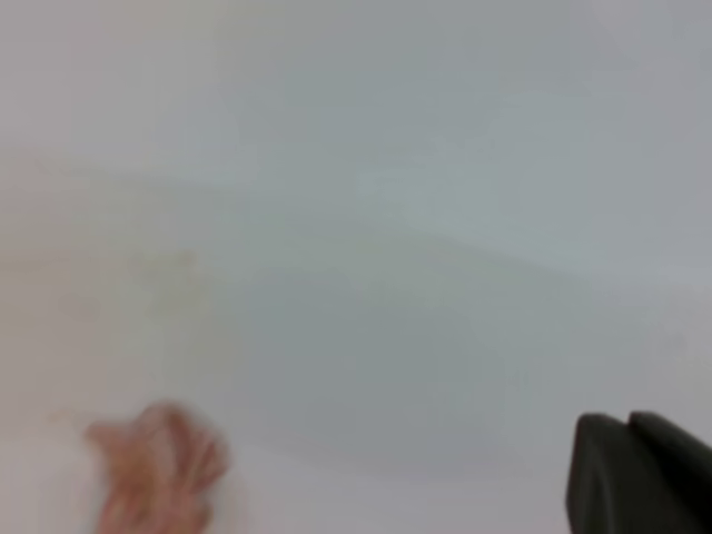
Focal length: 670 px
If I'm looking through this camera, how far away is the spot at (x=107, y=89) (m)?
Estimated at 0.620 m.
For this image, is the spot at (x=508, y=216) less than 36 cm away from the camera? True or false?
False.
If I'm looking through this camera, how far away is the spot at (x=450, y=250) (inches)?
Approximately 27.0 in.
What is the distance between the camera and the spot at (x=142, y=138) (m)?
Maybe 0.647 m.
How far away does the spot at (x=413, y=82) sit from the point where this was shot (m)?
It's roughly 0.575 m from the lens.
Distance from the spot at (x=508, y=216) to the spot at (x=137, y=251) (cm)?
roughly 34.8 cm
